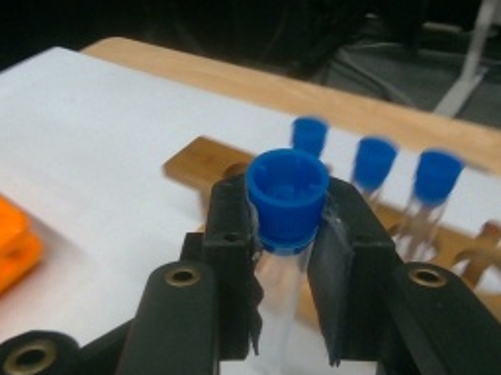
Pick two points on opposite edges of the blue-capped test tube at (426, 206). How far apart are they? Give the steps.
Actual size ≈ 1.4 cm
Opposite edges: (410, 201), (443, 212)
Size in pixels = √((443 - 410)² + (212 - 201)²) = 35 px
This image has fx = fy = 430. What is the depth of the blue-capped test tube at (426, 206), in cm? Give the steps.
Depth = focal length · actual size / size in pixels = 430 · 1.4 / 35 = 17.2 cm
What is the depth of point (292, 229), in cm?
7.8
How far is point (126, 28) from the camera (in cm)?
154.3
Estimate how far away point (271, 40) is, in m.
1.559
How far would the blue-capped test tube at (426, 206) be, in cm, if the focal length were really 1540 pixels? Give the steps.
Depth = focal length · actual size / size in pixels = 1540 · 1.4 / 35 = 61.6 cm
